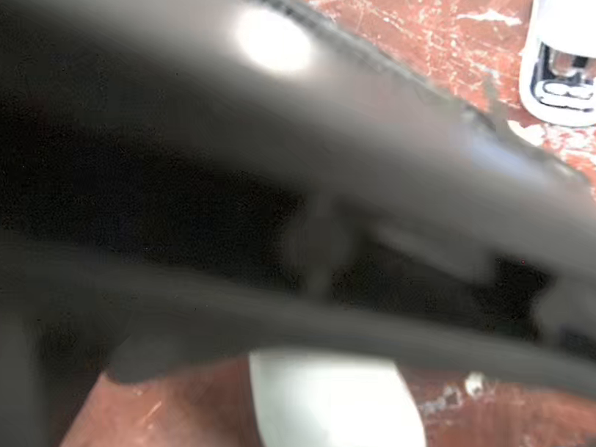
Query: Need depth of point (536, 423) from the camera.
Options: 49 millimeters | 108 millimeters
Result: 108 millimeters
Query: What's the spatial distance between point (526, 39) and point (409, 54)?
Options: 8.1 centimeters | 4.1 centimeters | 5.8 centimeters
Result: 4.1 centimeters
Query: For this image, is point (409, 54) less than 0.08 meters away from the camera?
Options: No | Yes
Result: No
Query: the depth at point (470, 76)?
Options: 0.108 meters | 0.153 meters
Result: 0.153 meters
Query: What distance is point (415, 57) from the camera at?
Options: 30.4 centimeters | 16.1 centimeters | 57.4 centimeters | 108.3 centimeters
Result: 16.1 centimeters
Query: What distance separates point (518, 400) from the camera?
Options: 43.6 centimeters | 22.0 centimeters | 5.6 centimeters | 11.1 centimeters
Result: 11.1 centimeters
